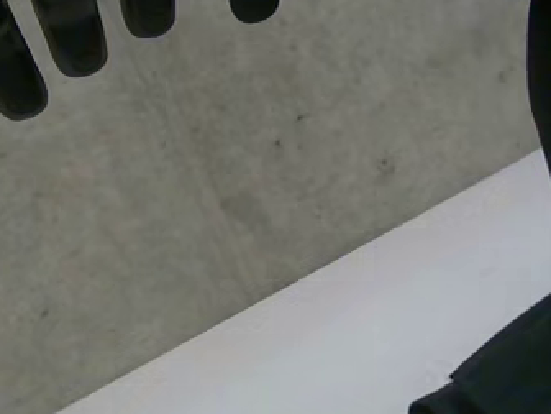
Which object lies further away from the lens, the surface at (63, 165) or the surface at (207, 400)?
the surface at (63, 165)
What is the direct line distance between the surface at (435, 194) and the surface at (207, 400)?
0.418 m
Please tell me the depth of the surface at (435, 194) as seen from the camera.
0.808 m
